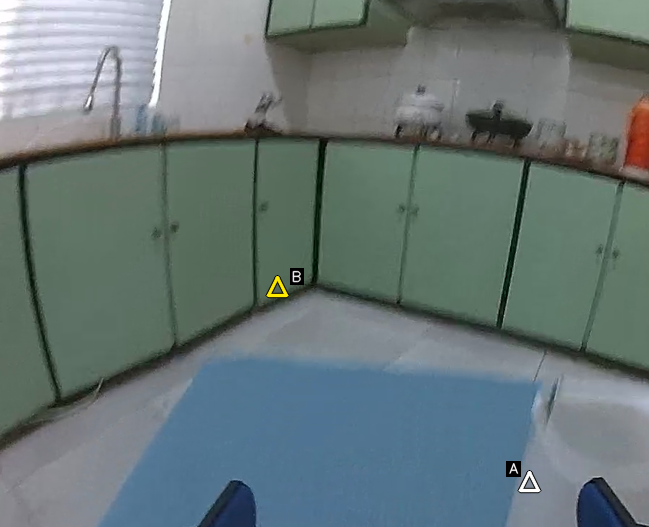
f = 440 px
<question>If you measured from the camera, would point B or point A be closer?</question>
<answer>Point A.</answer>
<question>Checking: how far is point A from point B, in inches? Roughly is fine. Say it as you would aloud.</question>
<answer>Seventy-three inches.</answer>
